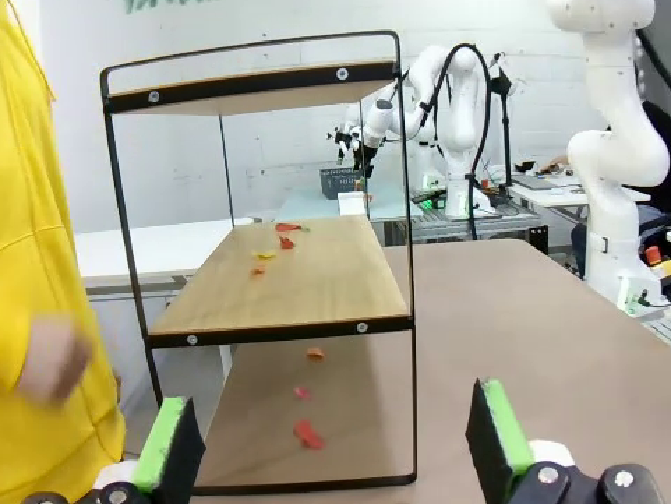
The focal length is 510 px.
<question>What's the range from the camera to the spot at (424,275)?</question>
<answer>Approximately 954 mm</answer>
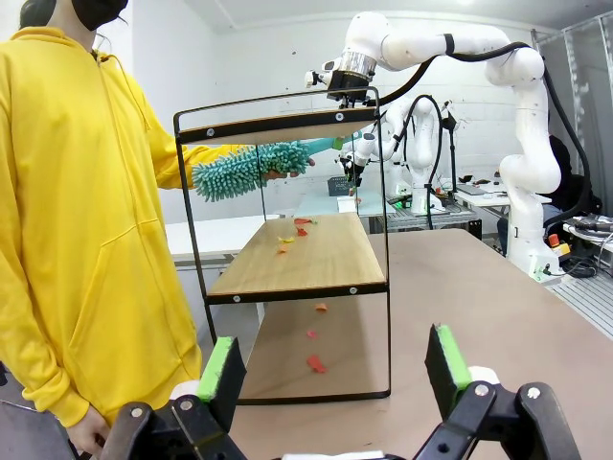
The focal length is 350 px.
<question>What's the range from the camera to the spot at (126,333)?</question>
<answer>Approximately 471 mm</answer>
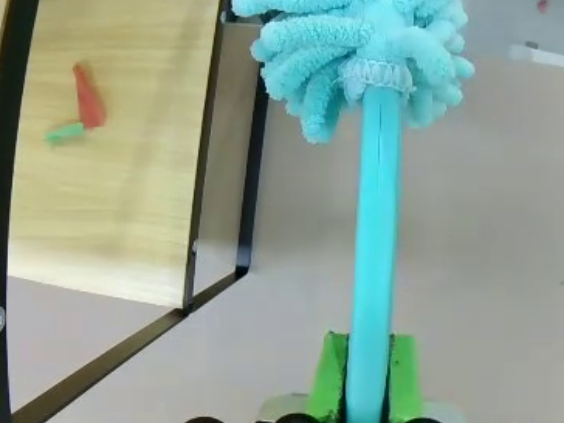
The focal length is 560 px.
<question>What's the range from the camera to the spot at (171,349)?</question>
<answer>Approximately 478 mm</answer>
